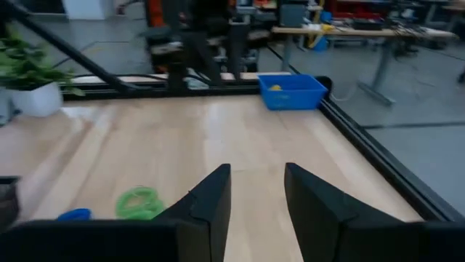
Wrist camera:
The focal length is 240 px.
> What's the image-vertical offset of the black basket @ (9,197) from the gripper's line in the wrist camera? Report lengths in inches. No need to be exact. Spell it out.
Down: five inches
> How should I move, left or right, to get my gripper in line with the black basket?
Left
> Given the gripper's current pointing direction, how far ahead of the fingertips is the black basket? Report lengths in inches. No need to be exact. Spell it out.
Six inches
